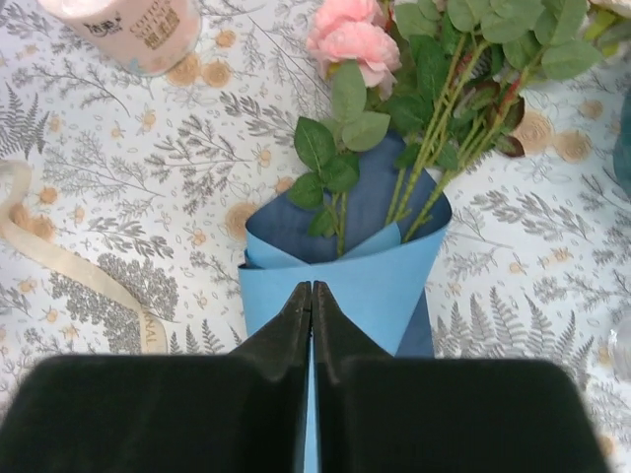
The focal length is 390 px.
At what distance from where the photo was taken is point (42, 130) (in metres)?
0.44

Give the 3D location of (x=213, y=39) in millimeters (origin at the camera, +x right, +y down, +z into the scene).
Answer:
(-110, -215, 412)

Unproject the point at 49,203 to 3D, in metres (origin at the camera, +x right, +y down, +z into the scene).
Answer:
(-0.301, -0.042, 0.434)

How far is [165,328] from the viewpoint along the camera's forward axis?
1.336 ft

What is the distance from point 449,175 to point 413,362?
356 millimetres

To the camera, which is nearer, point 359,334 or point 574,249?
point 359,334

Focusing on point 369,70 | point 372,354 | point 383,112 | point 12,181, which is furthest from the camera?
point 12,181

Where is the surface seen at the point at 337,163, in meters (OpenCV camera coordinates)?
(0.019, -0.068, 0.341)

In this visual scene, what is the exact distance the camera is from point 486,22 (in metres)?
0.30

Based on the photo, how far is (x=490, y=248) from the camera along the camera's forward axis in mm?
363

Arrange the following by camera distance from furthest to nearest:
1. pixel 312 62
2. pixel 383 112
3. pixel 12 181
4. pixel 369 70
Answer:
pixel 12 181, pixel 312 62, pixel 383 112, pixel 369 70

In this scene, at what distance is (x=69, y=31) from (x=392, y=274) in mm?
456

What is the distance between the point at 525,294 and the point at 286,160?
0.863 ft

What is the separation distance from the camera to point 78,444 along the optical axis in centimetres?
3.0

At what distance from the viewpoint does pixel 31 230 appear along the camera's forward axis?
43.6cm

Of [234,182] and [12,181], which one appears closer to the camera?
[234,182]

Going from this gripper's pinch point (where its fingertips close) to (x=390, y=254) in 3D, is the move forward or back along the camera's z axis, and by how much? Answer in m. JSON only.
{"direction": "forward", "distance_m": 0.134}

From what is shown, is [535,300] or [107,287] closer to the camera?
[535,300]

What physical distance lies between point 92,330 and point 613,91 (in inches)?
22.56

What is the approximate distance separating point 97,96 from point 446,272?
42.1 centimetres

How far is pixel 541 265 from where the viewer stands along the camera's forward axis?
0.35 metres

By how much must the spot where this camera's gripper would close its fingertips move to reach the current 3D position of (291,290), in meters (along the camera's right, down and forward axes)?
(-0.017, 0.018, 0.144)

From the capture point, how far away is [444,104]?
0.34 m

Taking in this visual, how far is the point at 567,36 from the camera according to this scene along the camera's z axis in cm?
30.4

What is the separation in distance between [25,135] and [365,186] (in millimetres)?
395

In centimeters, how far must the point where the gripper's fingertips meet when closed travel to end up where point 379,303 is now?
15.6

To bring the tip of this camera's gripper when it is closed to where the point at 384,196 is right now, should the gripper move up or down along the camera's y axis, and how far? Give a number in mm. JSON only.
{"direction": "up", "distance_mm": 62}
